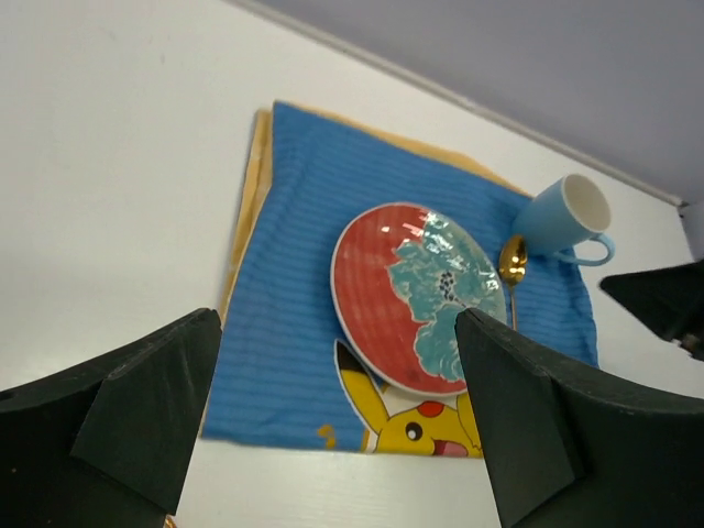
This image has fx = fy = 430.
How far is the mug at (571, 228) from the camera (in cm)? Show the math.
Physical size ≈ 10.2 cm
Edge pixels: (539, 254), (606, 201)
Apparent size = √((606 - 539)² + (254 - 201)²) = 85 px
Distance = focal length × physical size / apparent size = 430 × 10.2 / 85 = 51.6 cm
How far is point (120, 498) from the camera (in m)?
0.088
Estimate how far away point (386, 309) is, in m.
0.445
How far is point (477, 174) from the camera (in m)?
0.585
